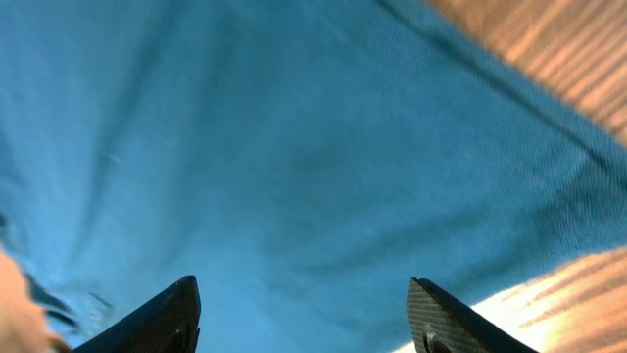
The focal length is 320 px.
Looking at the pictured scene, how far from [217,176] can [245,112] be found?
6.0 centimetres

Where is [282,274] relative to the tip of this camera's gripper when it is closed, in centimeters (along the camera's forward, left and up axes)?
(14.9, 2.1, -4.1)

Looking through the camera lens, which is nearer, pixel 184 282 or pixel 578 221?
pixel 184 282

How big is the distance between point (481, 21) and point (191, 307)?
0.15m

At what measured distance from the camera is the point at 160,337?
0.227 feet

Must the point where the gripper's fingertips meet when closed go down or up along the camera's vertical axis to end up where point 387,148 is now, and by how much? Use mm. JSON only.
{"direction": "up", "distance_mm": 49}

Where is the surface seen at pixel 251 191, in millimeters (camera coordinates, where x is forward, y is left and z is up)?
(226, 42, -11)

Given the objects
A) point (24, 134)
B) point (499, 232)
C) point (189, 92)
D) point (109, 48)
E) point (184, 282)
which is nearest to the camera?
point (184, 282)

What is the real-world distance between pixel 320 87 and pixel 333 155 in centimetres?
3.9

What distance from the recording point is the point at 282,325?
0.27 m

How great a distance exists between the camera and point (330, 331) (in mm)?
244

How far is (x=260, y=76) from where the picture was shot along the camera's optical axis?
18.7cm

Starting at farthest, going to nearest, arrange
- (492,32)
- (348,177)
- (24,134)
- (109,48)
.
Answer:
(24,134), (109,48), (348,177), (492,32)

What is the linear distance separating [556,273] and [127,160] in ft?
1.04

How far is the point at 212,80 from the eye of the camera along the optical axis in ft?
0.67

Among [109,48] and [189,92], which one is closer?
[189,92]

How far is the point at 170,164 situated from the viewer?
25.7 centimetres

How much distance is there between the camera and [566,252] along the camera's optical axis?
146 mm

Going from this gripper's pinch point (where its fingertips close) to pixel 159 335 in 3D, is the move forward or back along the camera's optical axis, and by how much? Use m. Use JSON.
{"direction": "back", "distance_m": 0.026}

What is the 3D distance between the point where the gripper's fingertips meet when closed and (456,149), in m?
0.10

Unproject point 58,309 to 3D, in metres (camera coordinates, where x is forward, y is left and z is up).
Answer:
(0.561, 0.450, -0.238)

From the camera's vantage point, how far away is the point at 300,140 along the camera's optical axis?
7.52 inches

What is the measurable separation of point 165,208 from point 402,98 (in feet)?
0.75

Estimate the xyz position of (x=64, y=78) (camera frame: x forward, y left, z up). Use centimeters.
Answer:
(28.3, 22.1, 8.7)

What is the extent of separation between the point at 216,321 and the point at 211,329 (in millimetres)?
20

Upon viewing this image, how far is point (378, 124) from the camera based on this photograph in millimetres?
165

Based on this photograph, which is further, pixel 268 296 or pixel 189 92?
pixel 268 296
